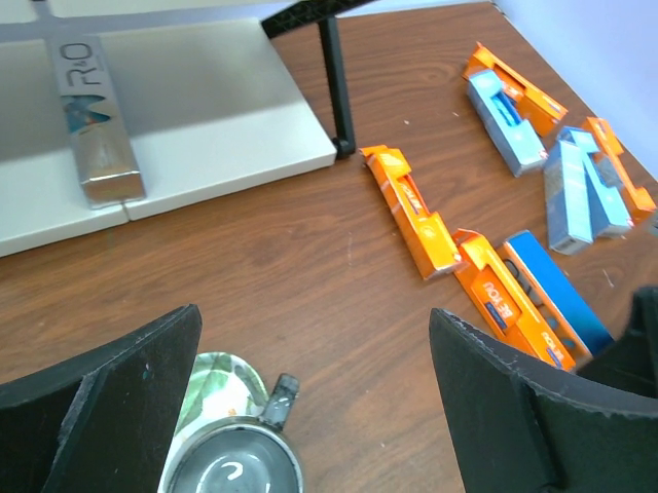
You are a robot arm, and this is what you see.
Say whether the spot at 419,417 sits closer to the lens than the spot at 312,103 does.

Yep.

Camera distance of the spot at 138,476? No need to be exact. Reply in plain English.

From where the picture was taken, the spot at 138,476 is about 4 inches away.

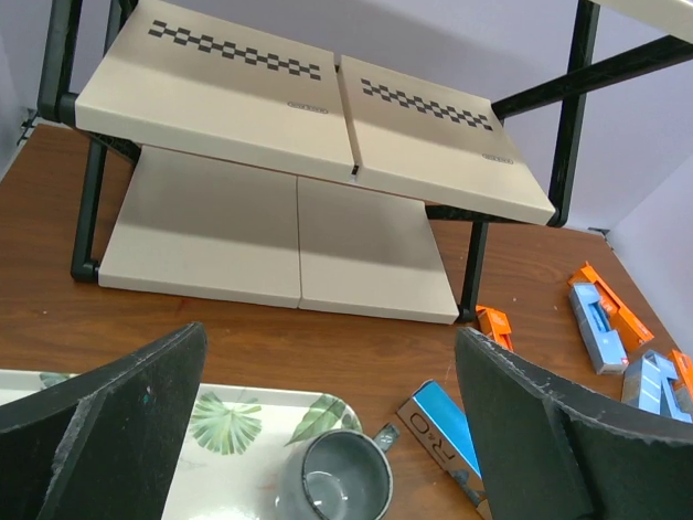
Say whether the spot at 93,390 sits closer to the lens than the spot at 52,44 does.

Yep.

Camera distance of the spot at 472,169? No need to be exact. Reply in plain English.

From where the picture was taken, the spot at 472,169 is about 19 inches away.

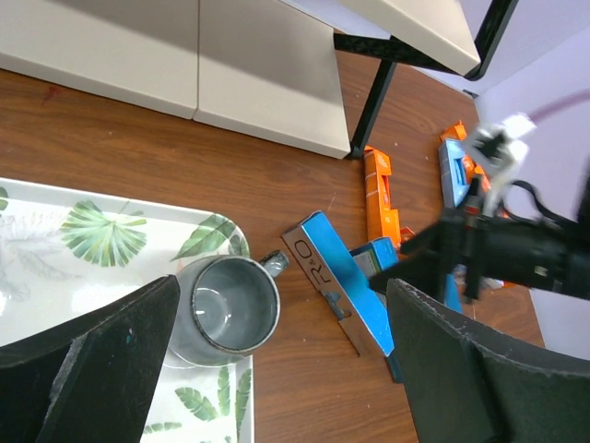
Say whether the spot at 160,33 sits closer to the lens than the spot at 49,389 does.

Nope.

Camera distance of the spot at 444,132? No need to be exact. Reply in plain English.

From where the picture was taken, the spot at 444,132 is about 29 inches away.

